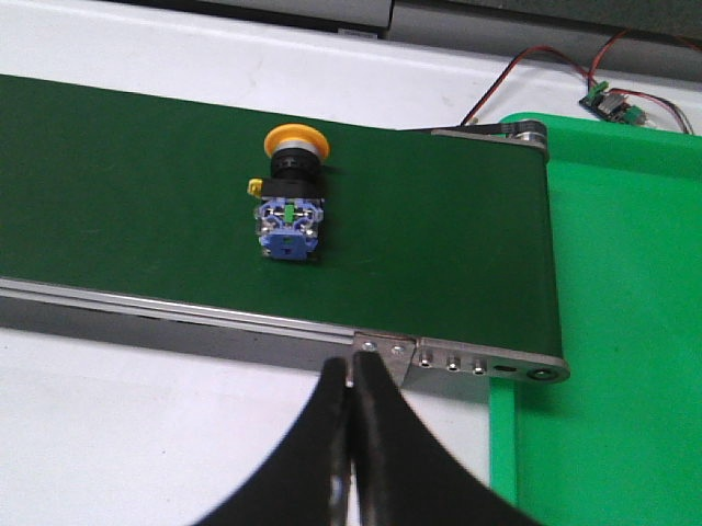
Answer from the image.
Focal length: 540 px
The estimated depth of the surface at (x=94, y=61) from the camera is 0.468 m.
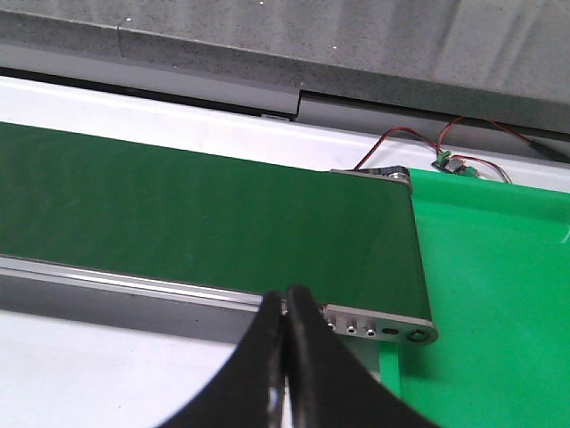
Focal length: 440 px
The estimated depth of the surface at (x=204, y=296) from the camera is 0.308 m.
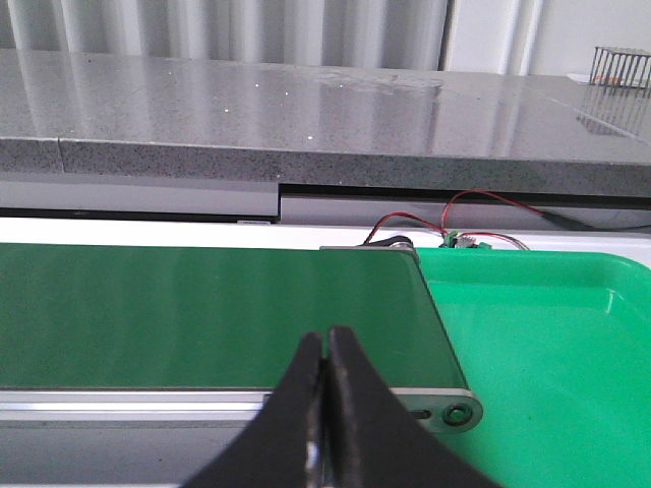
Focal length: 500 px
The estimated depth of the surface at (x=50, y=448) from the camera is 0.272 m.
